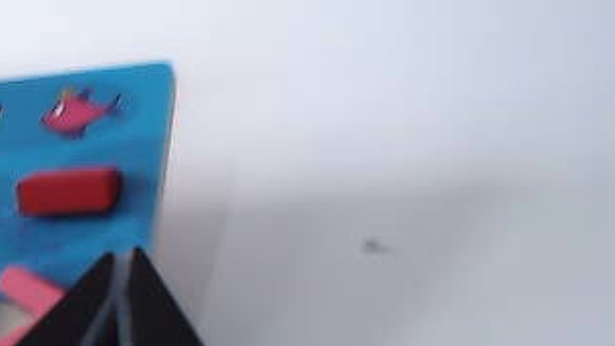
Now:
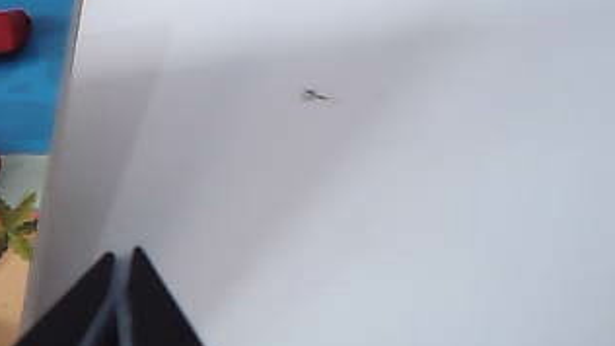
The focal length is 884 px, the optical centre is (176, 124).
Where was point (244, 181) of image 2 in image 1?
[313, 333]
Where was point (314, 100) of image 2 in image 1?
[372, 252]
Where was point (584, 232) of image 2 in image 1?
out of view
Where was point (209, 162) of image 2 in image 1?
[279, 310]
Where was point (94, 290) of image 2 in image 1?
on the gripper
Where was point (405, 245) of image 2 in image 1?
out of view
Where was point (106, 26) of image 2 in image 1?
[176, 155]
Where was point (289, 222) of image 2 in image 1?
out of view
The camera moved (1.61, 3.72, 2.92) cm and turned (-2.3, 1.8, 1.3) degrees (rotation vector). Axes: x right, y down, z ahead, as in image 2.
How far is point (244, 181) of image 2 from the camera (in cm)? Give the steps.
Match in image 1: (313, 333)
Lens distortion: small
Corrected for the turn = (313, 333) rotated by (2.3, -1.8, -1.3) degrees = (288, 292)
Shift in y = 292 - 181 = 111 px
Pixels from centre = 292 - 124 = 168 px
Depth = (focal length * move down - pixels from centre * move ahead) / shift = (884 * 3.72 - 168 * 2.92) / 111 = (3288.48 - 490.56) / 111 = 2797.92 / 111 = 25.2 cm
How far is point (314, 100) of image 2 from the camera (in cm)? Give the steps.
Match in image 1: (372, 252)
Lens distortion: small
Corrected for the turn = (372, 252) rotated by (2.3, -1.8, -1.3) degrees = (345, 211)
Shift in y = 211 - 100 = 111 px
Pixels from centre = 211 - 124 = 87 px
Depth = (focal length * move down - pixels from centre * move ahead) / shift = (884 * 3.72 - 87 * 2.92) / 111 = (3288.48 - 254.04) / 111 = 3034.44 / 111 = 27.3 cm
